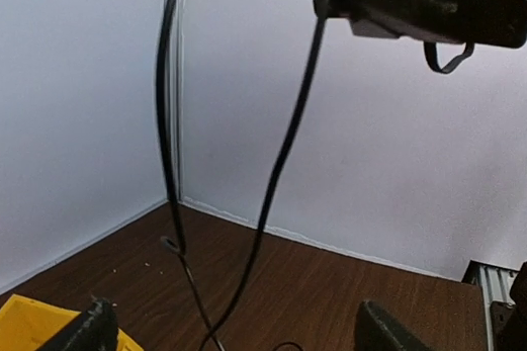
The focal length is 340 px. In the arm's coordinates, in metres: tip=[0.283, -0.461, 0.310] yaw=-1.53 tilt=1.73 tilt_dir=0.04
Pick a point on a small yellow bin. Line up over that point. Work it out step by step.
Small yellow bin: pixel (24, 322)
Going straight down, the gripper lands: below the image
Offset right in the image ~ -0.264 m
Offset up in the image ~ 0.190 m
Image right, in the arm's axes = (cos(yaw), sin(yaw)) = (cos(-1.53), sin(-1.53)) = (0.041, -0.999)
Image up, in the arm's axes = (-sin(yaw), cos(yaw)) = (0.999, 0.041)
Move = offset right * image right + offset up * image up = -0.264 * (0.041, -0.999) + 0.190 * (0.999, 0.041) = (0.179, 0.272) m
Goal = tip + move = (0.283, -0.461) + (0.179, 0.272) = (0.462, -0.189) m
Distance to move = sqrt(0.179**2 + 0.272**2) = 0.326 m
Already lined up (within 0.02 m)? 0.326 >= 0.02, so no
